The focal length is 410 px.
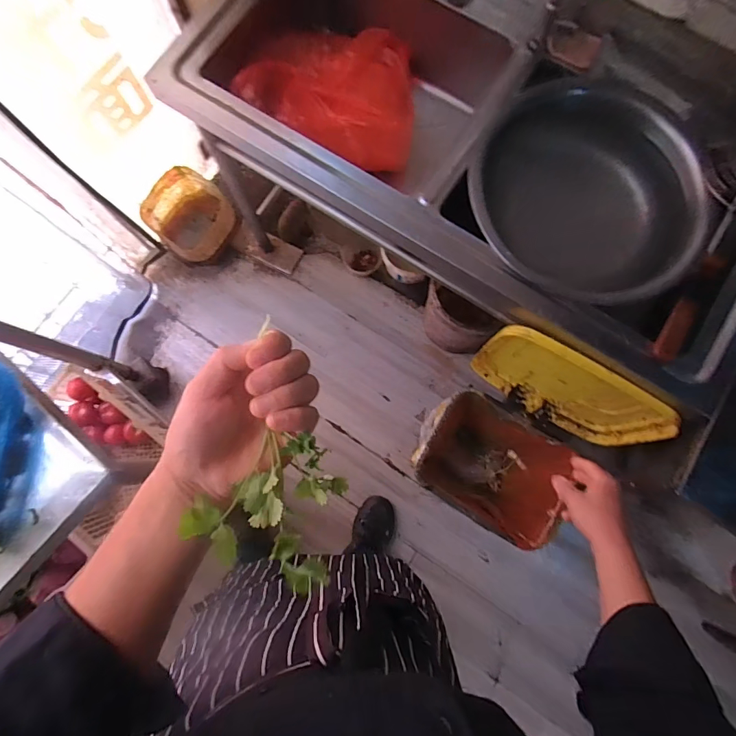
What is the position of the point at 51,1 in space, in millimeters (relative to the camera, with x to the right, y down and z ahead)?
(-701, -810, 912)

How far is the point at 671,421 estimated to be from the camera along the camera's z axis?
0.724 meters

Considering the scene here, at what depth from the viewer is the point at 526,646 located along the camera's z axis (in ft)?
4.314

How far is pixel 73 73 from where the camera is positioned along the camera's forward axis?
1.031 m

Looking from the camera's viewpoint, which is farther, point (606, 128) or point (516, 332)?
point (606, 128)

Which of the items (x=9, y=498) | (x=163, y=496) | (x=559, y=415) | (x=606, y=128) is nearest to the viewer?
(x=163, y=496)

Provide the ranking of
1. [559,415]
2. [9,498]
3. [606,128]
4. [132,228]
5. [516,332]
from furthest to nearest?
[132,228]
[559,415]
[606,128]
[516,332]
[9,498]

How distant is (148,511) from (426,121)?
111.5 centimetres

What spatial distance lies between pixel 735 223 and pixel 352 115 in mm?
753

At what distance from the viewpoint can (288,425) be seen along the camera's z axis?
0.286 meters

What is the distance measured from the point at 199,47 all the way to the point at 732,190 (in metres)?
1.016

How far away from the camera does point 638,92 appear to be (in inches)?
31.09

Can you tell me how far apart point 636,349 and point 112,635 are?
74.5cm

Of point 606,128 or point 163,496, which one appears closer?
point 163,496

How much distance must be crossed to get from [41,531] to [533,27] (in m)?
1.148

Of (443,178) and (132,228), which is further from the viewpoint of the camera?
(132,228)

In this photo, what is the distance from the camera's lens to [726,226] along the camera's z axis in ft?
2.270

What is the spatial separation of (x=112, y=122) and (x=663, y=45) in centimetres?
133.6

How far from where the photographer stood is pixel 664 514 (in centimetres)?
116.1

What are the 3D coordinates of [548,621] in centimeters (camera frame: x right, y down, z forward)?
(58.2, 81.6, 132.6)

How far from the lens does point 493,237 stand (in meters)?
0.728

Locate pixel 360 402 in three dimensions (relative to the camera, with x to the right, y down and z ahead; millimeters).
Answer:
(-28, 121, 1445)

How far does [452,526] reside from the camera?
4.611 ft
